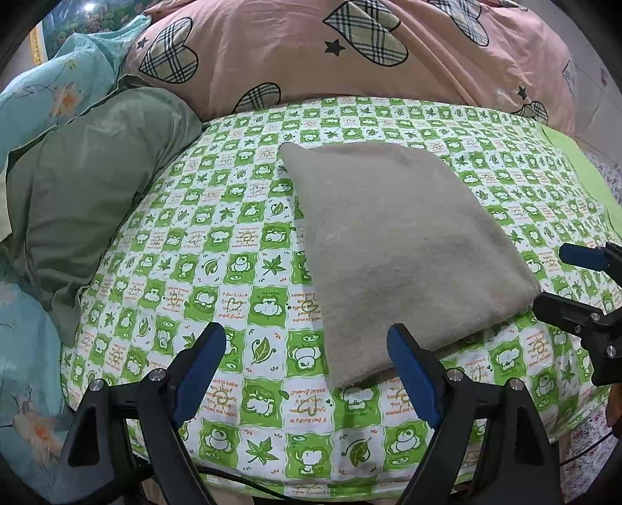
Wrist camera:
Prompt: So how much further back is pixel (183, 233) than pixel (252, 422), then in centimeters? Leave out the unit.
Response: 15.6

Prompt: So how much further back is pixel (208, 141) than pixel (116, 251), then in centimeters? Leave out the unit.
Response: 14.4

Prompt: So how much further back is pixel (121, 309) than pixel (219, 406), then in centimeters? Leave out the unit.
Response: 7.7

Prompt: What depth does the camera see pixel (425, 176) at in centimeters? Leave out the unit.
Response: 27.1

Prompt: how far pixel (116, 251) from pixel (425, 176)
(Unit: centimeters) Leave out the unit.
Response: 50.3

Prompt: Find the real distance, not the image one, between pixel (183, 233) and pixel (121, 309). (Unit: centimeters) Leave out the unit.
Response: 14.7

